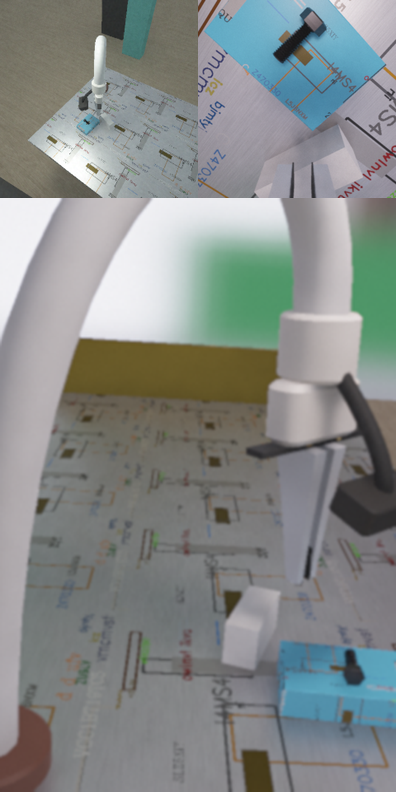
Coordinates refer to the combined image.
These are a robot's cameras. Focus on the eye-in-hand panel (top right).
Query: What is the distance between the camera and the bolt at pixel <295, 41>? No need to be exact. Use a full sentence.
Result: Along the camera's viewing axis, the bolt at pixel <295, 41> is 13 cm out.
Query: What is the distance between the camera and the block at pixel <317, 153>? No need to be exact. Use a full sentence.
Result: Along the camera's viewing axis, the block at pixel <317, 153> is 16 cm out.
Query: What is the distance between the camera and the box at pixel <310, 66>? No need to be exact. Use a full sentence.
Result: Along the camera's viewing axis, the box at pixel <310, 66> is 14 cm out.
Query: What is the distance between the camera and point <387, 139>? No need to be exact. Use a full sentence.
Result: Along the camera's viewing axis, point <387, 139> is 18 cm out.
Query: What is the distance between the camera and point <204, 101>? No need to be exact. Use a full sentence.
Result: Along the camera's viewing axis, point <204, 101> is 18 cm out.
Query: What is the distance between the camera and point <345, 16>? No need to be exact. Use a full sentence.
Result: Along the camera's viewing axis, point <345, 16> is 15 cm out.
